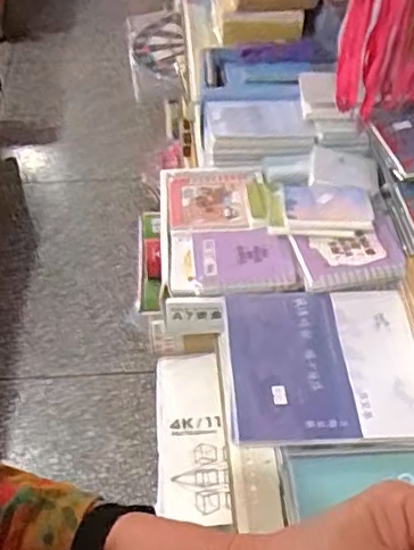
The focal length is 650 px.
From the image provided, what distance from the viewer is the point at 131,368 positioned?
1.639 metres

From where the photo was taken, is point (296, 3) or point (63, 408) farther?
point (63, 408)

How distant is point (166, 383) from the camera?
95.7 cm

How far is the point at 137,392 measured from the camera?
5.184 ft

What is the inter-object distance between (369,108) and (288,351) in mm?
357

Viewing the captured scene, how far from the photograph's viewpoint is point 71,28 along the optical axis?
267.0 centimetres

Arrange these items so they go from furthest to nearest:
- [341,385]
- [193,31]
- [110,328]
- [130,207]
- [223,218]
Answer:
[130,207] > [110,328] > [193,31] > [223,218] > [341,385]

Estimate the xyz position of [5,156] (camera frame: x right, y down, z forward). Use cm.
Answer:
(-66.5, -38.6, 221.0)

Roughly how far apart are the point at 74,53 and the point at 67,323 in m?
1.421

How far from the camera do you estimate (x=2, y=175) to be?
206.5 cm

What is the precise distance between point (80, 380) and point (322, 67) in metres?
0.987

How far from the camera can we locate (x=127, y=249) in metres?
1.942

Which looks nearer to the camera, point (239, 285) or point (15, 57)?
point (239, 285)

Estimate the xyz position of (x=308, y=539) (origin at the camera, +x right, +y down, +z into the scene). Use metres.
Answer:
(0.045, 0.116, 0.276)

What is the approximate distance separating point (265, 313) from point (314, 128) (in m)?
0.313

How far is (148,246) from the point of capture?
1.072 metres

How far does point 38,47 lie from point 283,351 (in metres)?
2.245

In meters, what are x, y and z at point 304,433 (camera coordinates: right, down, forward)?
(0.089, 0.145, 0.584)

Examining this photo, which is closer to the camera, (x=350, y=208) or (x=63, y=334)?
(x=350, y=208)

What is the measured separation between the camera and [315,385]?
0.623 m

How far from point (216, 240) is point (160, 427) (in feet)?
0.947

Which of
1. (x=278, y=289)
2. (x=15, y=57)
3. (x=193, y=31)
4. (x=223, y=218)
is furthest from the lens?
(x=15, y=57)

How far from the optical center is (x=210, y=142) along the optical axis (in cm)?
91.3
